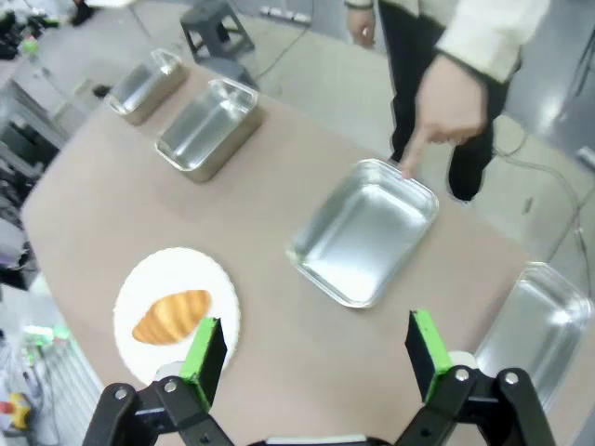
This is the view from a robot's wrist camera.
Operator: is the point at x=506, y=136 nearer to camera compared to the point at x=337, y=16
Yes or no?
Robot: Yes.
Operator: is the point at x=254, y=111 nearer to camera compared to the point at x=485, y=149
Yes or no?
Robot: Yes.
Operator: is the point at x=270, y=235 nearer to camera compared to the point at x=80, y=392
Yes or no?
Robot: Yes.
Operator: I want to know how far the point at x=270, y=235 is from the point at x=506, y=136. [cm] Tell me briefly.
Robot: I'd say 151.9 centimetres.
